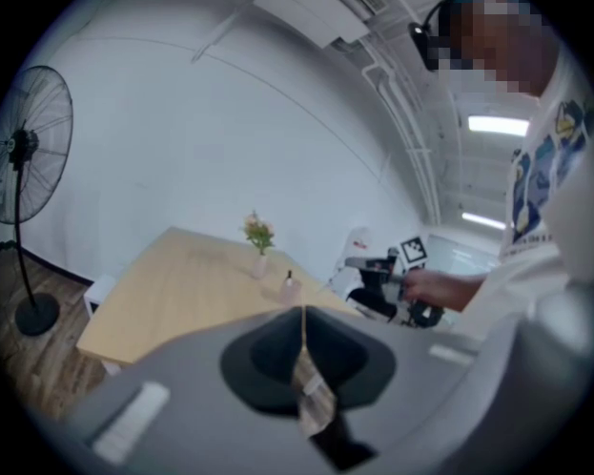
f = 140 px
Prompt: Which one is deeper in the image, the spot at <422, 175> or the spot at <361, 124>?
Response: the spot at <422, 175>

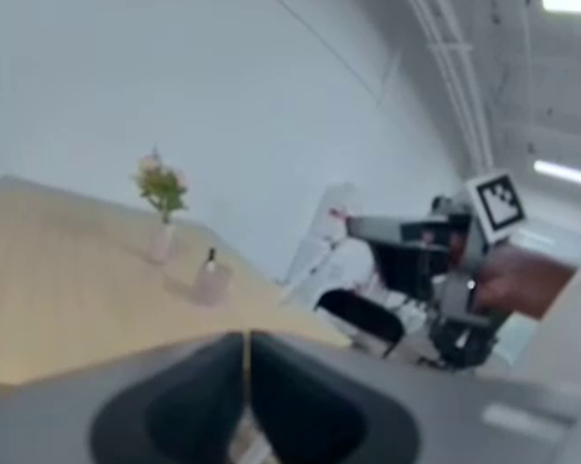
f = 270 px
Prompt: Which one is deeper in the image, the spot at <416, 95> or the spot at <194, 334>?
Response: the spot at <416, 95>

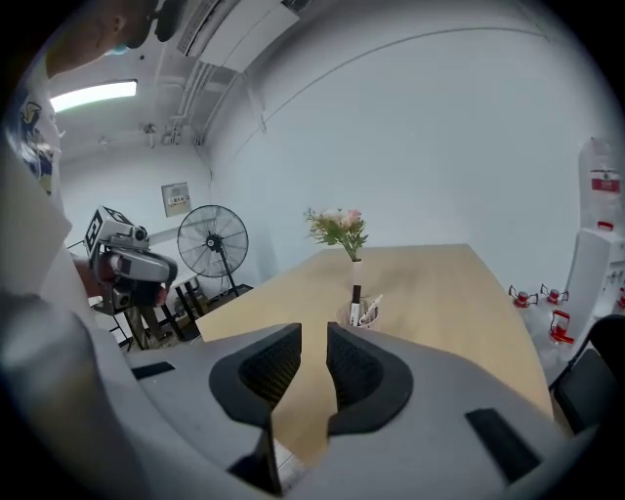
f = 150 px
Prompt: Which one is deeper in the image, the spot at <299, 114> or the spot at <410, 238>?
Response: the spot at <299, 114>

